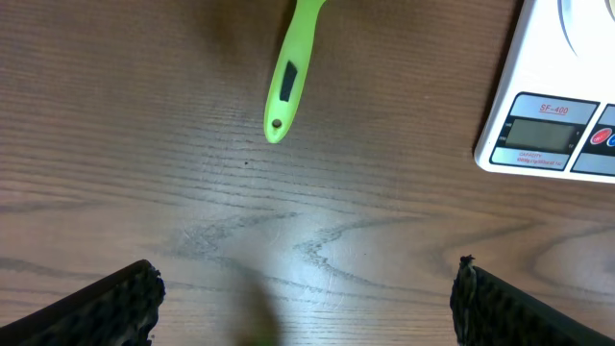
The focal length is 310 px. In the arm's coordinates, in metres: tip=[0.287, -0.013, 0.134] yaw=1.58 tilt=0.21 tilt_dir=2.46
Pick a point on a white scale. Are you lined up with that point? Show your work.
White scale: at (548, 137)
Going straight down, the gripper lands at: (282, 162)
Error right in the picture ≈ 0.196 m
Error up in the picture ≈ 0.019 m
Picture right, in the arm's axes = (cos(yaw), sin(yaw)) = (cos(1.58), sin(1.58)) = (-0.009, 1.000)
Picture up, in the arm's axes = (-sin(yaw), cos(yaw)) = (-1.000, -0.009)
Move = error right × picture right + error up × picture up = 0.196 × (-0.009, 1.000) + 0.019 × (-1.000, -0.009) = (-0.021, 0.196) m
Goal = tip + move = (0.287, -0.013) + (-0.021, 0.196) = (0.266, 0.183) m
Length of the move = √((-0.021)² + 0.196²) = 0.197 m
Lined up (within 0.02 m)? 0.197 ≥ 0.02, so no
